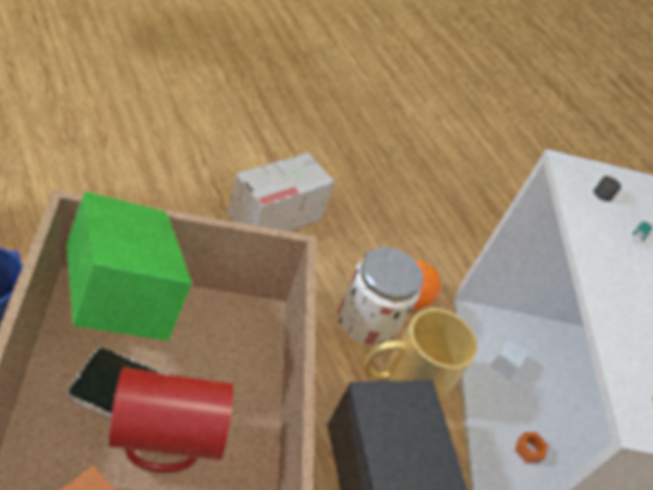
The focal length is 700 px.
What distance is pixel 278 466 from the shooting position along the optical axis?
2.459ft

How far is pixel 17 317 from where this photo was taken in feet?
2.17

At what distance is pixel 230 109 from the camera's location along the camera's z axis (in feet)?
3.75

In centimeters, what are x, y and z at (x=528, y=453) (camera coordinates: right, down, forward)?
(23.3, 24.1, 81.5)

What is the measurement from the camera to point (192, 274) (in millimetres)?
862

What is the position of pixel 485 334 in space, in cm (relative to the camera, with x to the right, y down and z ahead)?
(21.1, 12.1, 94.4)

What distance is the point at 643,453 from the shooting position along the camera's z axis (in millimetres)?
548

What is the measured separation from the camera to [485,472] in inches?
31.61

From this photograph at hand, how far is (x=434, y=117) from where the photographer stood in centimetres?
127.6

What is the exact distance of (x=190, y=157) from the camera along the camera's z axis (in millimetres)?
1042
